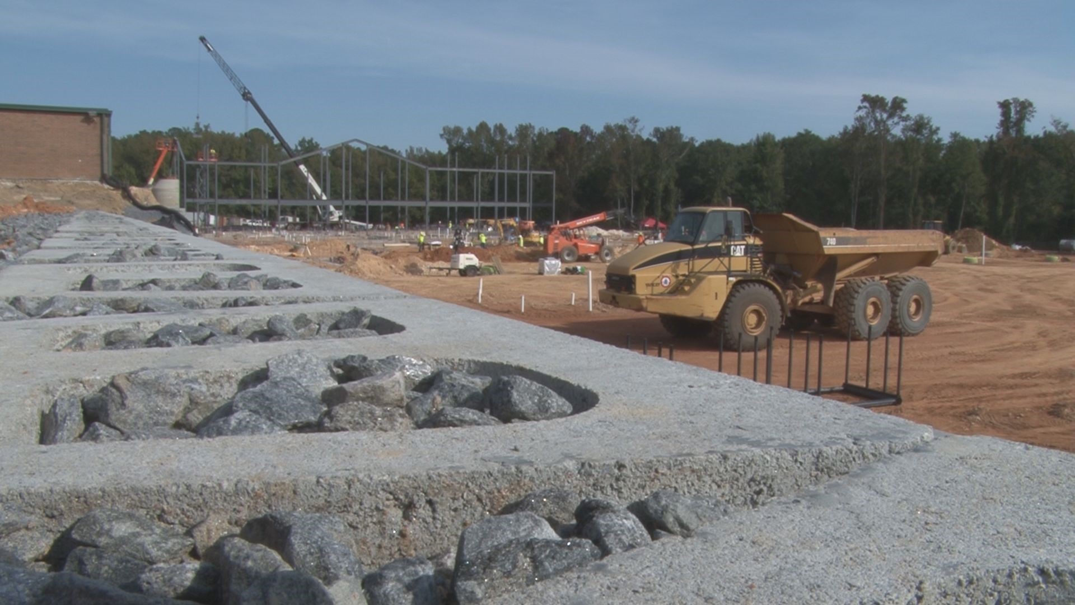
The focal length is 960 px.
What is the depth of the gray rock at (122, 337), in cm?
635.5
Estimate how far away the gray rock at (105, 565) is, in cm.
259.6
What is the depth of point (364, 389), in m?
4.402
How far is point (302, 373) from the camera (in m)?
4.812
